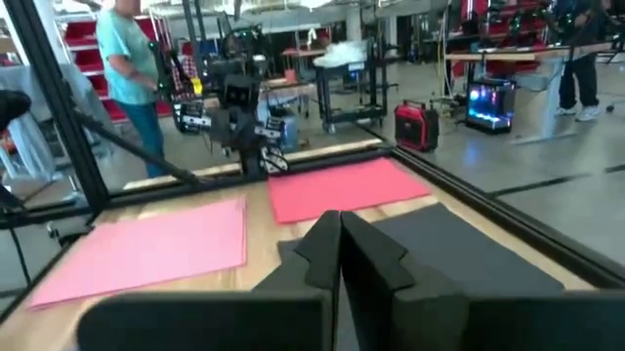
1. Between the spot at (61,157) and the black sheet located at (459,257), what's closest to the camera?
The black sheet located at (459,257)
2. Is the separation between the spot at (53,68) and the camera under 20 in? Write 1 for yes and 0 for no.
0
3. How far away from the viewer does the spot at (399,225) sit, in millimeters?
532 mm
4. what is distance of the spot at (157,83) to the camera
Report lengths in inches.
88.0 in
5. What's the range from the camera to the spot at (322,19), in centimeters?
400.1 cm
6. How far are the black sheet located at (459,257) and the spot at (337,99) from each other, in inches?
161.4 in
